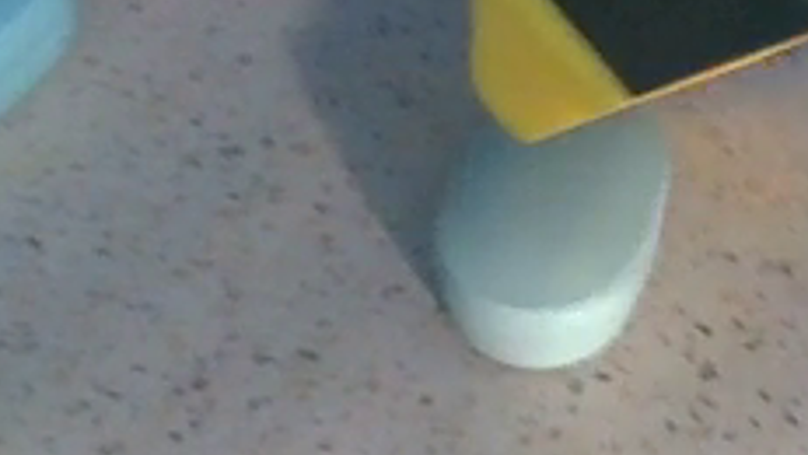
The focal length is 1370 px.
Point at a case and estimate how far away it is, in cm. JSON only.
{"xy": [554, 239], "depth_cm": 26.0}
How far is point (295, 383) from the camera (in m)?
0.261
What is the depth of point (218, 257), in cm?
27.8
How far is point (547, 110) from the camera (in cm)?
22.1
